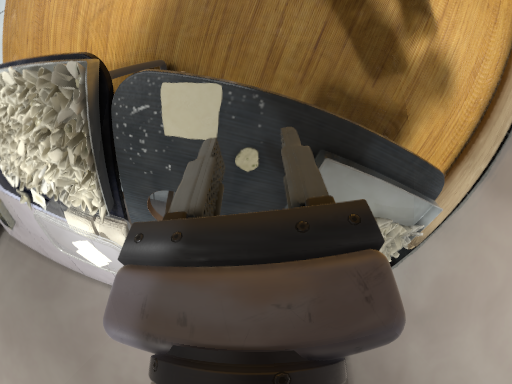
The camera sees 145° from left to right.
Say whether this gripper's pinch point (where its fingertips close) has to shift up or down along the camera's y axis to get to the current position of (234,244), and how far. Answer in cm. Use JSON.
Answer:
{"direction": "down", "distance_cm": 5.0}

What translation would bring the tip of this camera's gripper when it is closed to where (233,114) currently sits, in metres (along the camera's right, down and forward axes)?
(-0.021, -0.052, 0.061)

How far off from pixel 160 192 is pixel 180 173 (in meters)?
0.441

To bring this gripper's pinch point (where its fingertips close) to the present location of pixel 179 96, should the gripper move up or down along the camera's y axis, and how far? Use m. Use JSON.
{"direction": "up", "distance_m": 0.071}

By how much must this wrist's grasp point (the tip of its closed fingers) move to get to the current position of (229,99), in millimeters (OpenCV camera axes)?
(-25, -65, 49)

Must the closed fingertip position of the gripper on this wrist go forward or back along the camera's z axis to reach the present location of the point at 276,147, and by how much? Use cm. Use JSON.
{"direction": "forward", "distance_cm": 9.0}

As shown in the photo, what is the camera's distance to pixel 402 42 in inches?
12.12

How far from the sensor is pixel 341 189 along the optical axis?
0.285 metres

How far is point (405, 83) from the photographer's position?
383mm

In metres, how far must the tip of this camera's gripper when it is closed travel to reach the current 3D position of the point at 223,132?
0.090

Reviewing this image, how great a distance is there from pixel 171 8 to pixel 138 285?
19.79 inches

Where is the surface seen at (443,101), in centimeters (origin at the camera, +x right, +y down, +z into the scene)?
(59.1, -28.5, 39.3)

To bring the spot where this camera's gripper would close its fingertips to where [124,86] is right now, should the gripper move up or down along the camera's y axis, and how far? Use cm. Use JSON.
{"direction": "up", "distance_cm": 8.8}

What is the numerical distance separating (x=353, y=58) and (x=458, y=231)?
0.870 metres

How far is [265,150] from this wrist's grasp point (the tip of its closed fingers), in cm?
9.6

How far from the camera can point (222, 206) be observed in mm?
309

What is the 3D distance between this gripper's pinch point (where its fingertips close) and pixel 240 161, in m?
0.099

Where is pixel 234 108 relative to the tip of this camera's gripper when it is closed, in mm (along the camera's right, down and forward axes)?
(-20, -58, 56)

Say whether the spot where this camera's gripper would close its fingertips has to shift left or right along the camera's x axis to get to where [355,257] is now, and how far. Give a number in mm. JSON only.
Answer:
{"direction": "right", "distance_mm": 32}

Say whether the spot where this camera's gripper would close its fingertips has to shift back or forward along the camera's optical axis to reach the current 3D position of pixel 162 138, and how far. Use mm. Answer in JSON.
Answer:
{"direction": "forward", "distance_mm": 77}
